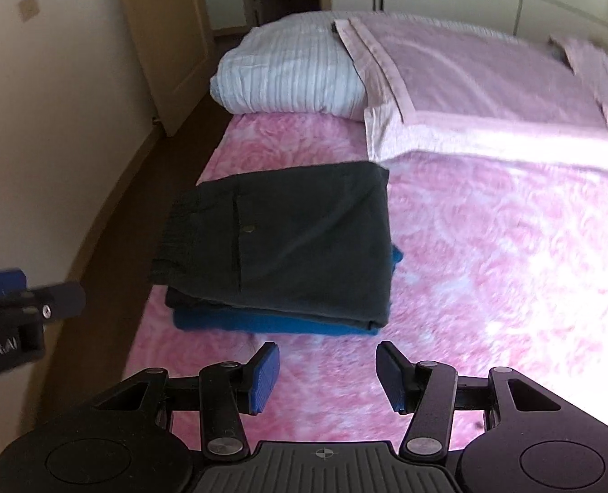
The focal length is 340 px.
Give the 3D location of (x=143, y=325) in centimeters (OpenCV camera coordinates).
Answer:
(-23.7, 11.2, 45.0)

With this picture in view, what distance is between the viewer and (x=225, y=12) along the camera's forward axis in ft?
8.777

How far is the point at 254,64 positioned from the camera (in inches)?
26.54

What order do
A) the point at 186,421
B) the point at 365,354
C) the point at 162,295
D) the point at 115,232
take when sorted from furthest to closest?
the point at 115,232 → the point at 162,295 → the point at 365,354 → the point at 186,421

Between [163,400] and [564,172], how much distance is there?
87.7cm

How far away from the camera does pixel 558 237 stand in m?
0.521

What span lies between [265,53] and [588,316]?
0.847 metres

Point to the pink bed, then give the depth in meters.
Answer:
(507, 249), 0.512 meters

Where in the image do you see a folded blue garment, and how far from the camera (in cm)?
(271, 323), 41.3 cm

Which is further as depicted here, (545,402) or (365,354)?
(365,354)

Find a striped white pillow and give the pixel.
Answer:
(289, 77)

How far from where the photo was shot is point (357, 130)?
72.8cm

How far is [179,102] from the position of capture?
5.764 feet

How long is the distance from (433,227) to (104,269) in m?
1.257

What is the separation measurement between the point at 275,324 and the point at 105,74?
58.61 inches

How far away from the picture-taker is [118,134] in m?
1.410

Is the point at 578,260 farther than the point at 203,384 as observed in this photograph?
Yes

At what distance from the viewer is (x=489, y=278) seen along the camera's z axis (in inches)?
18.87

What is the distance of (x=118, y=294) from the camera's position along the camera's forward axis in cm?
115.6

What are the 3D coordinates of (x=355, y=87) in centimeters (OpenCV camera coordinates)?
(10.6, -34.4, 67.0)

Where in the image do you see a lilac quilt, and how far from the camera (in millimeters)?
(484, 86), 589 millimeters
